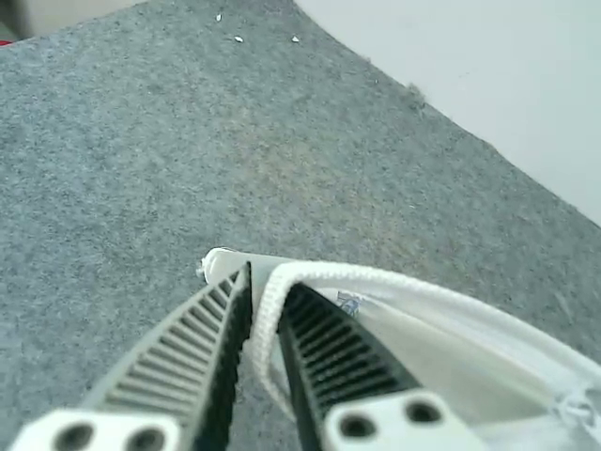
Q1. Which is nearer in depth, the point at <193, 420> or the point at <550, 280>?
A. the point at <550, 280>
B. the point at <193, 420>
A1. B. the point at <193, 420>

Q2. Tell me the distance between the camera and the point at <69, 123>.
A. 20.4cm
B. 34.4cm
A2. B. 34.4cm

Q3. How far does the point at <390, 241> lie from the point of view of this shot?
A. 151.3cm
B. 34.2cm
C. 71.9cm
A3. B. 34.2cm

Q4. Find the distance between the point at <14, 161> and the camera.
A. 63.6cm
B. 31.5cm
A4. B. 31.5cm

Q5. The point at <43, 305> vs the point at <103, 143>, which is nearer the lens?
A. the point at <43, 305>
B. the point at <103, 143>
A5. A. the point at <43, 305>

